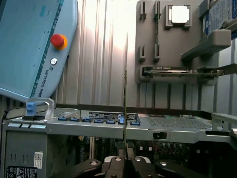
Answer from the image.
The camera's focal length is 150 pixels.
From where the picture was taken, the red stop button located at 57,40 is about 33.6 cm away.
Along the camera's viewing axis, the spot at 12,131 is 22.8 cm out.
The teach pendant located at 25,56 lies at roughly 36.9 cm from the camera.
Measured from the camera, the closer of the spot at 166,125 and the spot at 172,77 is the spot at 166,125.
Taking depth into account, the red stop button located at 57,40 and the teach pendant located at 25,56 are 10.4 cm apart.
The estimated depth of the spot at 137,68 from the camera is 37.9 cm.
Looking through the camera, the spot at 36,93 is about 36.3 cm away.
